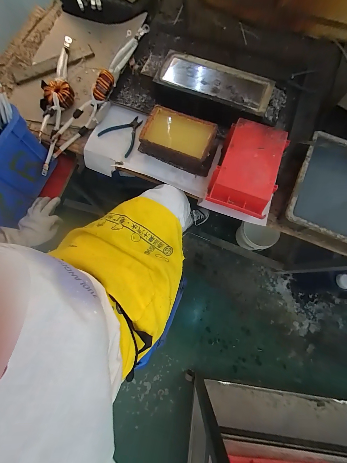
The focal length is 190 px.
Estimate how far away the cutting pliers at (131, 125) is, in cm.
64.1
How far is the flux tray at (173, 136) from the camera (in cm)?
59.3
